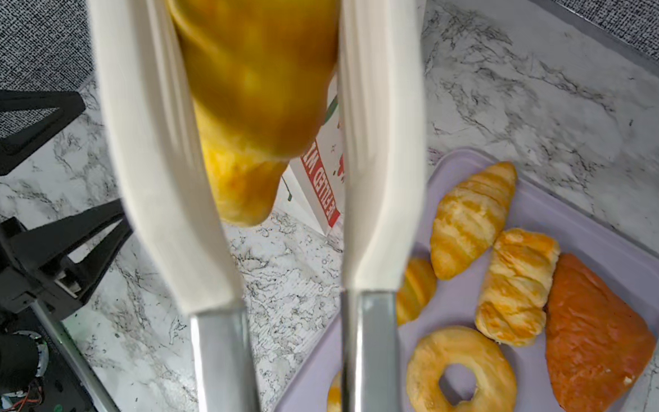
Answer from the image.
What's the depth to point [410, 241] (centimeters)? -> Maybe 6.2cm.
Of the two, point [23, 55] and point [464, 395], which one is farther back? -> It would be point [23, 55].
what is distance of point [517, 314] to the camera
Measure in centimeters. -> It's 36.2cm away.
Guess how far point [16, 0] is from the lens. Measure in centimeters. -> Somewhere near 50.7cm.
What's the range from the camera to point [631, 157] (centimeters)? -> Roughly 44.1cm.
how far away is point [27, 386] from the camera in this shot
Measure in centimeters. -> Roughly 42.6cm.
